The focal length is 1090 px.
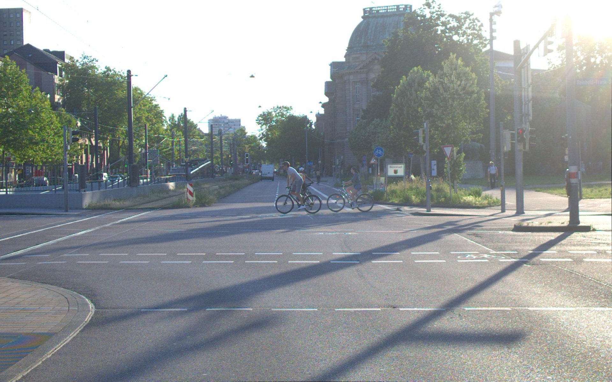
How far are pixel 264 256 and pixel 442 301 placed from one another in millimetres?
7093

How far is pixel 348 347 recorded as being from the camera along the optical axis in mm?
9539

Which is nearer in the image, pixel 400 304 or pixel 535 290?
pixel 400 304

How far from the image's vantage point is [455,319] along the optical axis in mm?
11330

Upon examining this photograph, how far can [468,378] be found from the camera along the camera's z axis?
8.11m

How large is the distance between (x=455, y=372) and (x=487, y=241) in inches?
600

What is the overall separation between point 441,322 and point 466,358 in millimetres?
1995

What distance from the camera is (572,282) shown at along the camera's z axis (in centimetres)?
1482

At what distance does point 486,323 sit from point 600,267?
6801 millimetres

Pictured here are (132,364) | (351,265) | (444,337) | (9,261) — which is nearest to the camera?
(132,364)

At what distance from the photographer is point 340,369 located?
27.9 feet

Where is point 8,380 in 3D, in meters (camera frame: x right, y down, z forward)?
(-2.14, 1.40, 7.92)

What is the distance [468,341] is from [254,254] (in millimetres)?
10316

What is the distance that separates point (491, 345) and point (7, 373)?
4124mm

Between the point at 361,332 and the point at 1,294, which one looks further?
the point at 1,294

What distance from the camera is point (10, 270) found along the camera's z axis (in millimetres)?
17083

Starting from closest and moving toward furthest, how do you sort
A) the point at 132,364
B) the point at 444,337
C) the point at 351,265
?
the point at 132,364 → the point at 444,337 → the point at 351,265

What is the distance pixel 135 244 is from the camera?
22.6 meters

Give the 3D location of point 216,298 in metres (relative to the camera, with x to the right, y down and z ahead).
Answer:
(-1.04, 1.32, 13.01)

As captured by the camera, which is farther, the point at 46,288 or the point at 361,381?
the point at 46,288

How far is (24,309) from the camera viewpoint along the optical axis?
1192 centimetres

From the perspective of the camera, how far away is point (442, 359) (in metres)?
8.90

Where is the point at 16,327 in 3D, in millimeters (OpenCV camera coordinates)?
(-2786, 1355, 10588)
